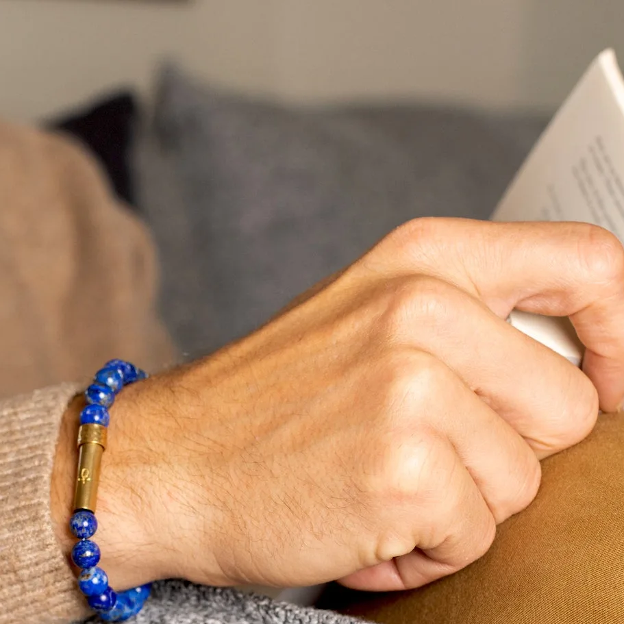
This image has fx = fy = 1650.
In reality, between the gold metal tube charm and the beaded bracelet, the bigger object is the beaded bracelet.
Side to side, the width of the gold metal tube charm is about 7 millimetres.
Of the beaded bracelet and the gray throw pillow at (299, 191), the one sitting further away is the gray throw pillow.
